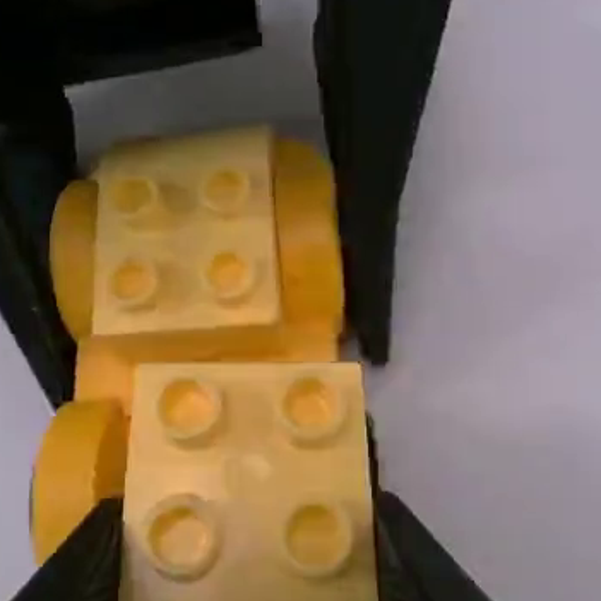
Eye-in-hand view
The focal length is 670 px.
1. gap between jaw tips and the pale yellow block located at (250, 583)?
approximately 15 millimetres
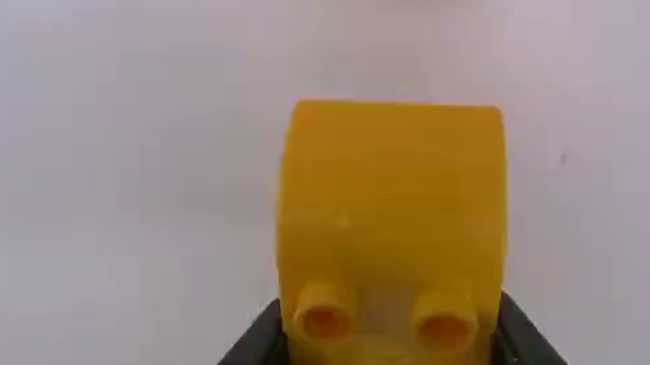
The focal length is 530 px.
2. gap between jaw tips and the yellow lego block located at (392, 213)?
approximately 35 millimetres
